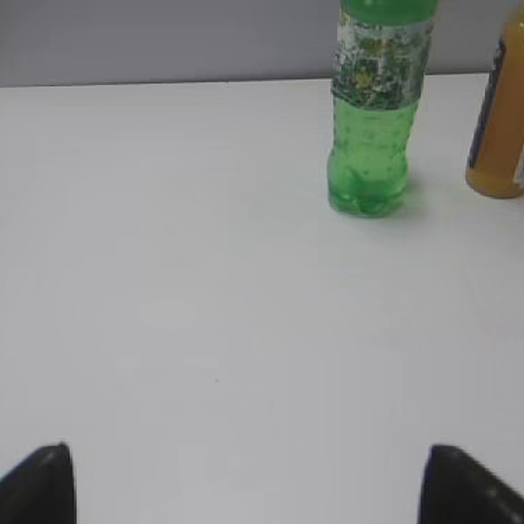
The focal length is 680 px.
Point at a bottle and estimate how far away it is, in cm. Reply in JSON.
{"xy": [385, 35], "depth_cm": 42.9}
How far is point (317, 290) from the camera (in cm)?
47.6
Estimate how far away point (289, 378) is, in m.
0.42
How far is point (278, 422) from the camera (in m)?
0.40
